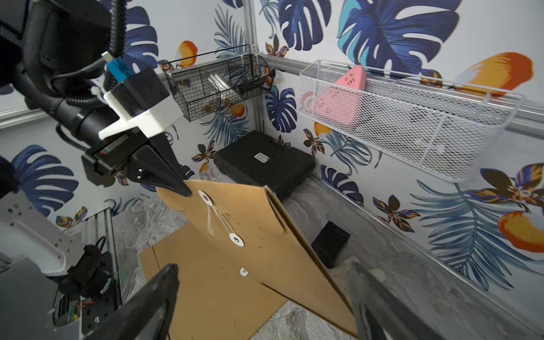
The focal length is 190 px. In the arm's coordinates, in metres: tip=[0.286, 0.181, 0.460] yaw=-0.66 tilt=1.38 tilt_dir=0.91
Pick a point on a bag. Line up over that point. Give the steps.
Bag: pixel (259, 244)
Going straight down, the gripper lands: below the picture
Error right in the picture ≈ -0.009 m
Error up in the picture ≈ 0.067 m
Picture right, in the arm's axes = (cos(yaw), sin(yaw)) = (cos(-0.66), sin(-0.66)) = (0.790, -0.613)
Picture up, in the arm's axes = (-sin(yaw), cos(yaw)) = (0.613, 0.790)
Move = error right * picture right + error up * picture up = -0.009 * (0.790, -0.613) + 0.067 * (0.613, 0.790) = (0.034, 0.058) m
Target = tip + move = (0.286, 0.181) + (0.034, 0.058) = (0.320, 0.239) m
Distance to move = sqrt(0.034^2 + 0.058^2) = 0.067 m
Already lined up (within 0.02 m)? 0.067 >= 0.02, so no
